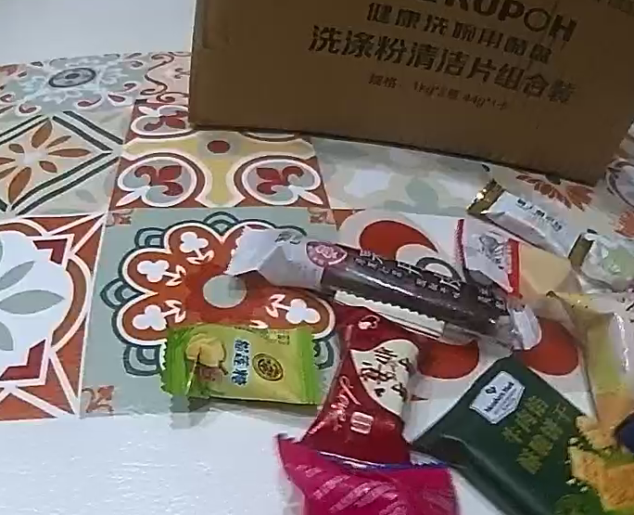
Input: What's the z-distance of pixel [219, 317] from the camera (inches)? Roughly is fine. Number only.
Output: 7
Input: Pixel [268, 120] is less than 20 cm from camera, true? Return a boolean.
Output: false
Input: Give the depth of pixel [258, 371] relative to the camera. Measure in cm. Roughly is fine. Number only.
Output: 15
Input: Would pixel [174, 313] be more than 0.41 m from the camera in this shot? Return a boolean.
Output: false
